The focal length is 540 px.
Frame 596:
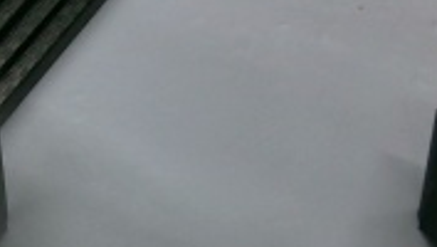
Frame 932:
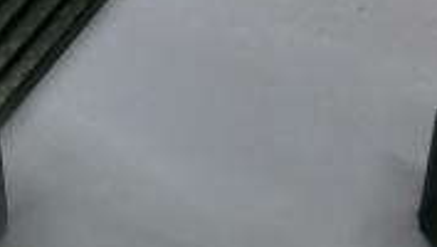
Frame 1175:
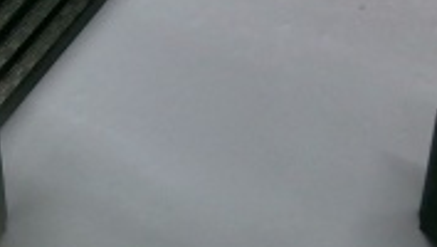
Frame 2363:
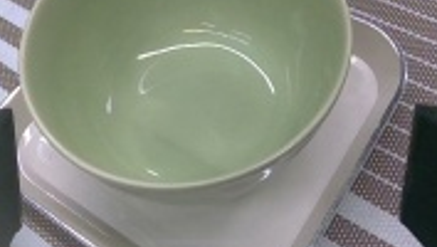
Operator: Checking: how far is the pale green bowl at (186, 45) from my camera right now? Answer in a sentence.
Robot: Along the camera's viewing axis, the pale green bowl at (186, 45) is 25.1 cm out.
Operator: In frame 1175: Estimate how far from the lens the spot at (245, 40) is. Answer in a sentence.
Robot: The camera is separated from the spot at (245, 40) by 12.2 cm.
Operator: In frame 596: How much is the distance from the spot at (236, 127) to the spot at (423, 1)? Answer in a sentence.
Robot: The Euclidean distance from the spot at (236, 127) to the spot at (423, 1) measures 5.6 cm.
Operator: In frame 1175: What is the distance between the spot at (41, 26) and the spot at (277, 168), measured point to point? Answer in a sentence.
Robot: The distance separating the spot at (41, 26) and the spot at (277, 168) is roughly 6.0 cm.
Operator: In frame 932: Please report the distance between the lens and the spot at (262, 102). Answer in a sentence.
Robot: Measured from the camera, the spot at (262, 102) is 11.6 cm away.
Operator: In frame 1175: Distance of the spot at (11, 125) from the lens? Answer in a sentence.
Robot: The z-distance from the camera to the spot at (11, 125) is 10.9 cm.
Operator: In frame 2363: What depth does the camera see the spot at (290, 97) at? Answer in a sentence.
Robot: In camera coordinates, the spot at (290, 97) has a depth of 23.5 cm.
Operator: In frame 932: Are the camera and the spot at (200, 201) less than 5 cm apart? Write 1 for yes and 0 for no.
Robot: 0
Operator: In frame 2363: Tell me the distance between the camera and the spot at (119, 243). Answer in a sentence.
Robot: The depth of the spot at (119, 243) is 22.0 cm.
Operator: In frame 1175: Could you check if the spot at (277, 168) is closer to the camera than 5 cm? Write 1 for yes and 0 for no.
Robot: 0
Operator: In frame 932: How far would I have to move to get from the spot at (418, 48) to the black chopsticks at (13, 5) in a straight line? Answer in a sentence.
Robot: Taking depth into account, the spot at (418, 48) and the black chopsticks at (13, 5) are 9.2 cm apart.
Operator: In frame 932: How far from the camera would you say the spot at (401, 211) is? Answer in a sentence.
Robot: Measured from the camera, the spot at (401, 211) is 10.8 cm away.
